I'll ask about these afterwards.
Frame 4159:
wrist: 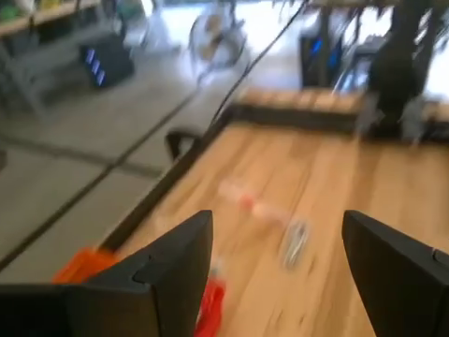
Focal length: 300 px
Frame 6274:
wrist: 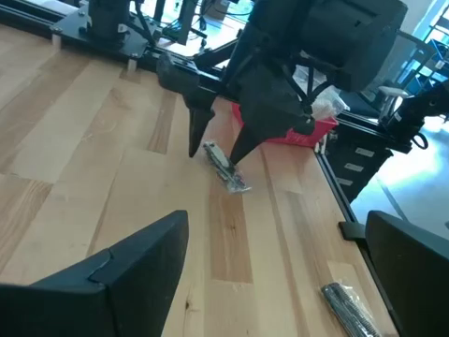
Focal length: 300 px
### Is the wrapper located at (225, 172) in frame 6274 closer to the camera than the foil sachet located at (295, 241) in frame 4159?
Yes

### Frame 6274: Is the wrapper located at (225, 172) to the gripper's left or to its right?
Left

